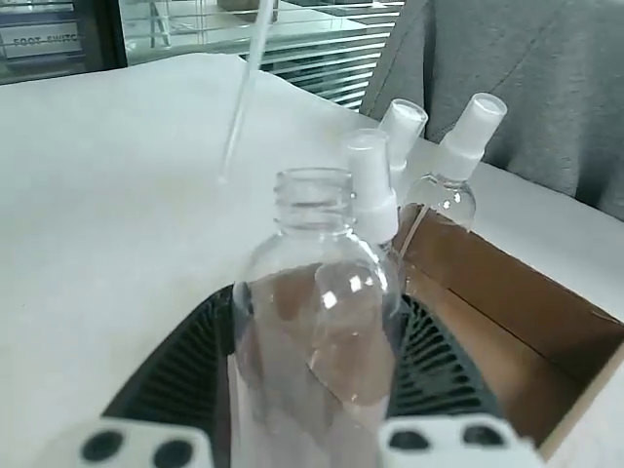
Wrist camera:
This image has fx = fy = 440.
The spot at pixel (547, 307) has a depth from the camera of 10.5 inches.
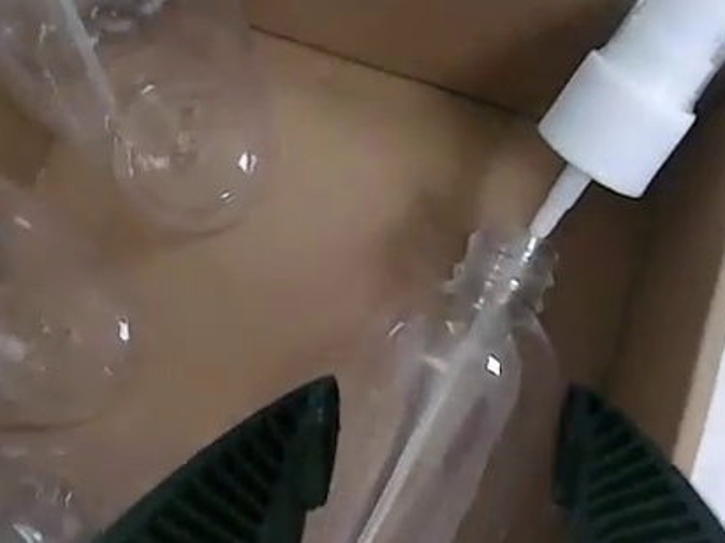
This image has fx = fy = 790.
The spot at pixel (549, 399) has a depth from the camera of 7.2 inches.
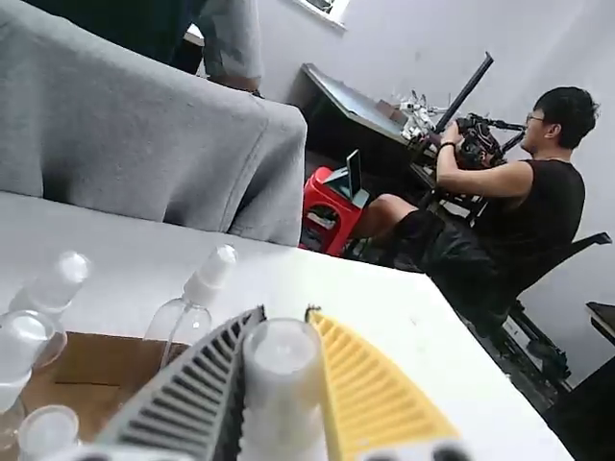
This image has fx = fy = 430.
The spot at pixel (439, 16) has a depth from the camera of 95.8 inches.
